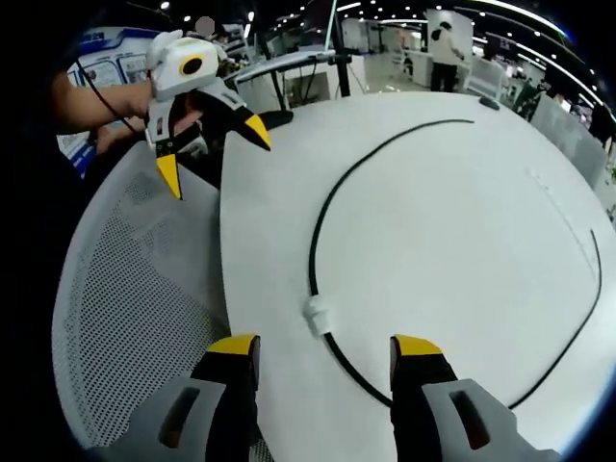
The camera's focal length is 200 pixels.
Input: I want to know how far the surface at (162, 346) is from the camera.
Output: 5.2 in
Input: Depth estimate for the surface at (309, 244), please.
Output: 8.4 in
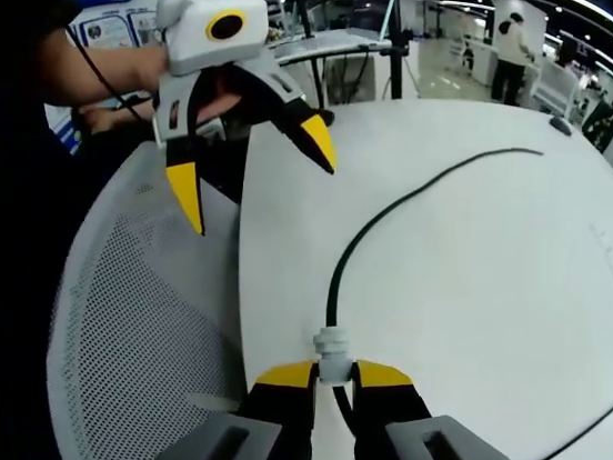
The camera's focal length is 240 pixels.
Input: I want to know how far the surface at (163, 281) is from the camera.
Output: 8.0 in
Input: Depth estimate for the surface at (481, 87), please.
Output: 92.4 in
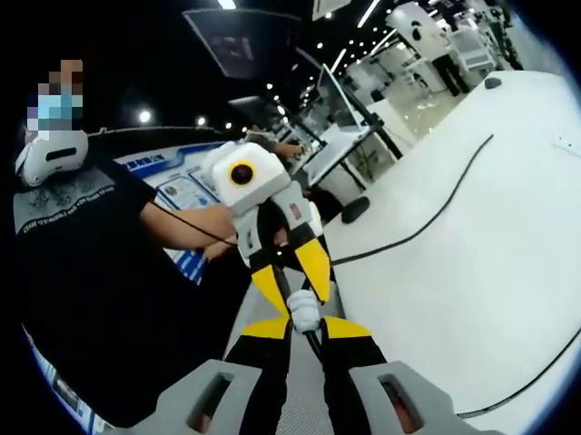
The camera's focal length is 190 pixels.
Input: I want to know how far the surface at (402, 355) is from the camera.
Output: 7.2 in
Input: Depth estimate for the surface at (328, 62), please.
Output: 152.3 in
